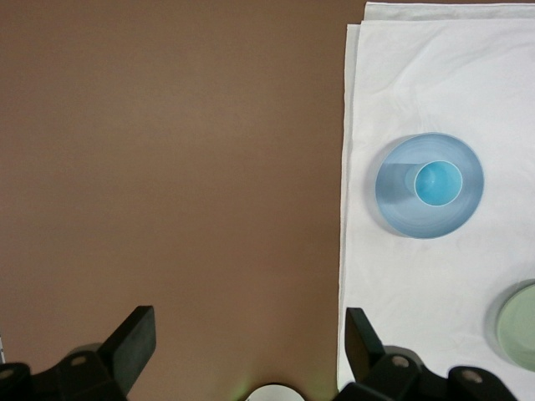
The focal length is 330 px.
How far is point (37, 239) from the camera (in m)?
0.691
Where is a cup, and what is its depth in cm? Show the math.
Location: (438, 183)
Endpoints: (433, 161), (433, 205)
Apparent span = 205 − 161 = 44 px
Actual span ≈ 7.8 cm
Depth = focal length × actual span / apparent span = 330 × 7.8 / 44 = 58.5 cm
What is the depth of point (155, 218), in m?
0.665
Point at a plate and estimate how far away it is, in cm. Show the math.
Location: (397, 200)
Endpoints: (374, 185), (483, 185)
Apparent span = 483 − 374 = 109 px
Actual span ≈ 19.7 cm
Depth = focal length × actual span / apparent span = 330 × 19.7 / 109 = 59.6 cm
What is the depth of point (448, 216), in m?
0.611
